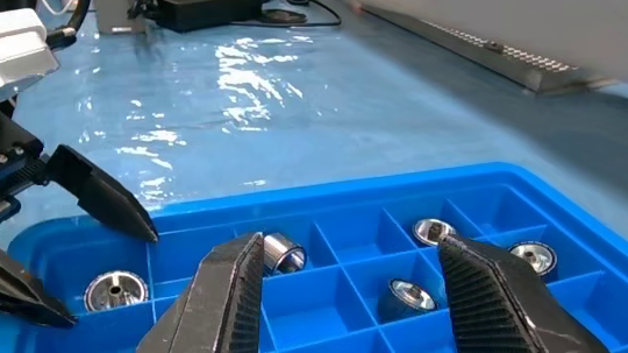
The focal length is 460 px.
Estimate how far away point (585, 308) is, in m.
0.267
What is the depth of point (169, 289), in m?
0.270
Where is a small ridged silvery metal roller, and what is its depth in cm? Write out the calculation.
Position in the image: (405, 299)
Edges: (379, 303), (426, 291)
Size in pixels = sqrt((426 - 379)**2 + (303 - 291)**2) = 49 px
True size ~ 2.7 cm
Depth = focal length * true size / size in pixels = 460 * 2.7 / 49 = 25.3 cm
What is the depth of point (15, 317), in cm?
20.3
